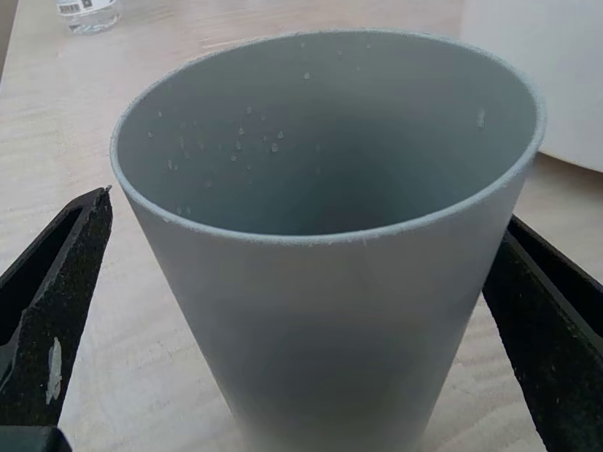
The camera depth at pixel [590, 151] is 22.1 cm.
Measured from the camera, pixel [142, 79] is 38.0 cm away.
When pixel [223, 273] and pixel [16, 60] are compared by camera distance, the farther is pixel [16, 60].
The range from the camera to pixel [601, 449] is 7.5 cm.
The depth of pixel [270, 185] is 13.3 cm.
